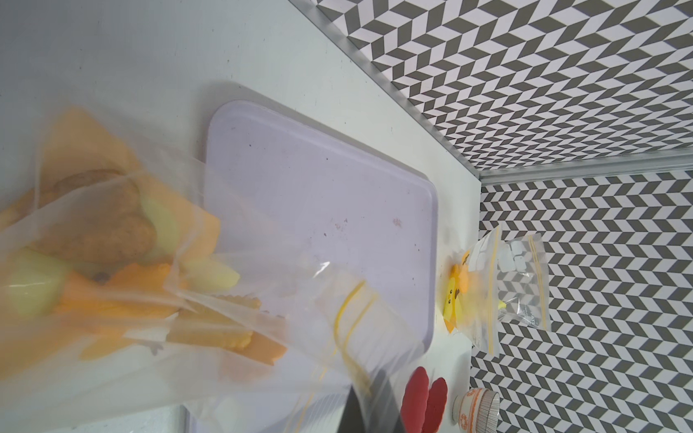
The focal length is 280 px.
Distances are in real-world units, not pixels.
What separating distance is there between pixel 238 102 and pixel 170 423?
0.24m

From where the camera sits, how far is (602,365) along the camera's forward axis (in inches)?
24.13

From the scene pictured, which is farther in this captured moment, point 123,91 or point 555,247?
point 555,247

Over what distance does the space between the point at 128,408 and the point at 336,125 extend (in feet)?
1.01

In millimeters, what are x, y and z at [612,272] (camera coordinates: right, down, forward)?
(592, 115, 607)

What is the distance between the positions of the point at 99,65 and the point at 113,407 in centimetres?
19.6

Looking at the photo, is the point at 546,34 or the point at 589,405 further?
the point at 589,405

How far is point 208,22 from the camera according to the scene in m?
0.23

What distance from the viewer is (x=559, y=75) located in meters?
0.38

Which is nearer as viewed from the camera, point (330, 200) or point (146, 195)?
point (146, 195)

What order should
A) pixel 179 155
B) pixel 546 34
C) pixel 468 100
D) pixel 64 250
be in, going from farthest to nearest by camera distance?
pixel 468 100 → pixel 546 34 → pixel 179 155 → pixel 64 250

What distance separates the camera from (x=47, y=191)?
14.7 centimetres

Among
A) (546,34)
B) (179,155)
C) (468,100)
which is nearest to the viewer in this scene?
(179,155)

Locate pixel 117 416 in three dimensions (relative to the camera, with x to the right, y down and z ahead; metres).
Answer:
(-0.139, 0.113, 0.170)

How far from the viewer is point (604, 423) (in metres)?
0.61

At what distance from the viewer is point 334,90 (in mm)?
345

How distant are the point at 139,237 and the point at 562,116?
0.62m

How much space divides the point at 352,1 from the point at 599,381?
86.1 centimetres

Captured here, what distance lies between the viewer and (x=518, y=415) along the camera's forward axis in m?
0.72

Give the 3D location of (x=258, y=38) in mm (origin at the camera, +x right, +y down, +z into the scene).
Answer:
(-83, -159, 266)

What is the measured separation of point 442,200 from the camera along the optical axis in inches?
22.64

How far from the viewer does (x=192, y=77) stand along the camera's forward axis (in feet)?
0.72

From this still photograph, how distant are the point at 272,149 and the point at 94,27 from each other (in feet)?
0.46
